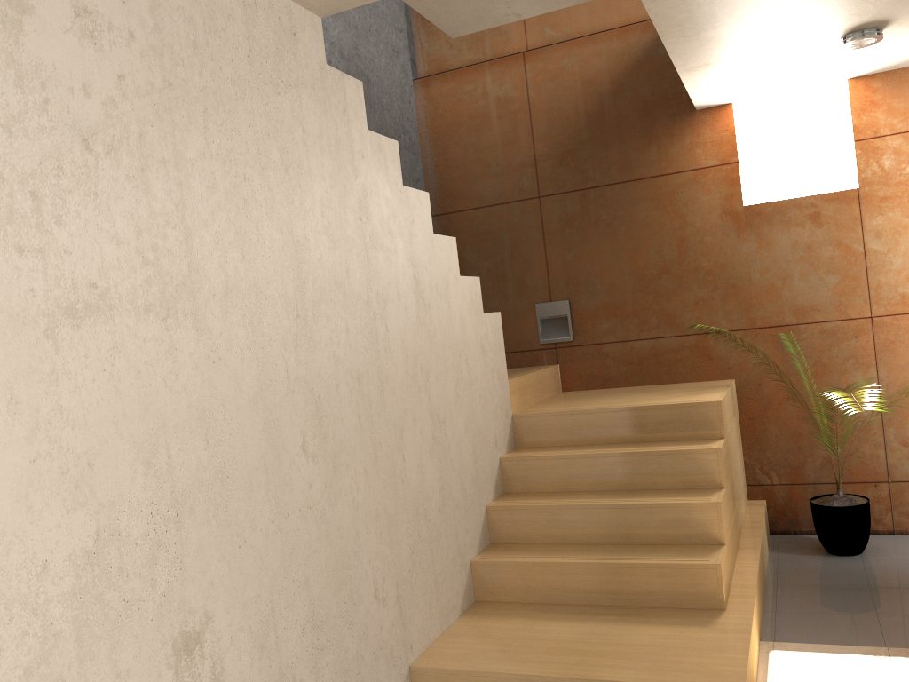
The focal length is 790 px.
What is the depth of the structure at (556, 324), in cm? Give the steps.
Edges: (552, 301), (556, 342)
Actual size ≈ 26.4 cm
Size in pixels = √((556 − 552)² + (342 − 301)²) = 41 px
Distance from the camera = focal length × actual size / size in pixels = 790 × 26.4 / 41 = 508.7 cm
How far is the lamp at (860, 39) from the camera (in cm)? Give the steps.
Edges: (843, 42), (882, 32)
Actual size ≈ 18.7 cm
Size in pixels = √((882 − 843)² + (42 − 32)²) = 40 px
Distance from the camera = focal length × actual size / size in pixels = 790 × 18.7 / 40 = 369.3 cm
